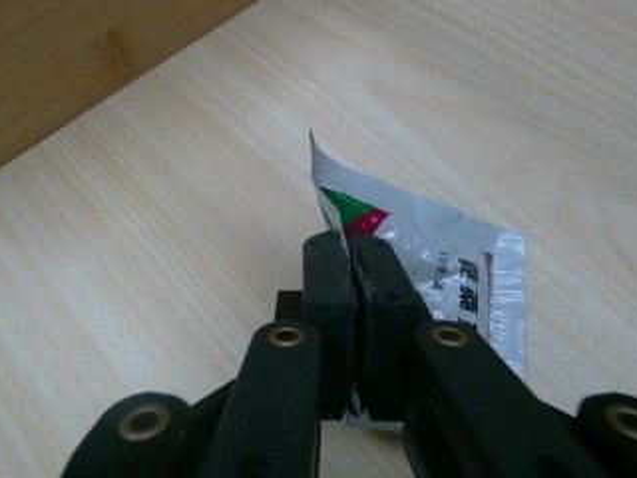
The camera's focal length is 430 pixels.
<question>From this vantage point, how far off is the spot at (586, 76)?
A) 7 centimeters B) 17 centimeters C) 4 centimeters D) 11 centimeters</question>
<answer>B</answer>
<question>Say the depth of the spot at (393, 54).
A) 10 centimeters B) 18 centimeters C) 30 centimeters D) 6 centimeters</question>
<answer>B</answer>
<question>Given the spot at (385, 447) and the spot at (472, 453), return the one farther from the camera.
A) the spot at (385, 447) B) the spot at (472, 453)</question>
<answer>A</answer>
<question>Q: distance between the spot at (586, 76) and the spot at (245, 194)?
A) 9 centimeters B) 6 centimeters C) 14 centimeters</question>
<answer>C</answer>
